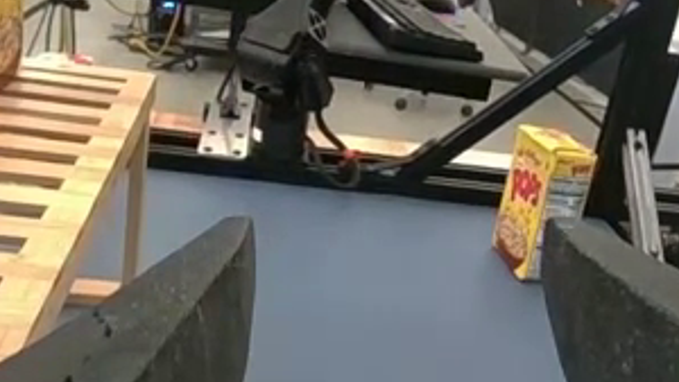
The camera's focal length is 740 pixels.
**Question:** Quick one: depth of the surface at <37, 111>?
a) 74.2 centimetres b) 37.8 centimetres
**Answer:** b)

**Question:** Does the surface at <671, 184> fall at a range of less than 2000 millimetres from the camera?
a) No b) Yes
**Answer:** b)

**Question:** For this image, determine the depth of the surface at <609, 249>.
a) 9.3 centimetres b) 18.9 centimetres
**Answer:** a)

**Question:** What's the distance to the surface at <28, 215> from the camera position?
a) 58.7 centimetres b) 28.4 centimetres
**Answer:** b)

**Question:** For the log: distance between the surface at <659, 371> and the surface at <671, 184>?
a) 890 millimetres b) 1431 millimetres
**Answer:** a)

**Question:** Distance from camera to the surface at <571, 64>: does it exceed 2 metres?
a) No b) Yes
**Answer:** a)

